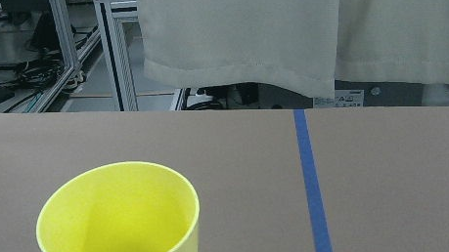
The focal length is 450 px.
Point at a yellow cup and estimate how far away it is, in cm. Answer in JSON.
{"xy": [118, 228], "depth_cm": 25.9}
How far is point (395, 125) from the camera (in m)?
0.408
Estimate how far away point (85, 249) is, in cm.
25.0
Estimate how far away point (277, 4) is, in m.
0.928
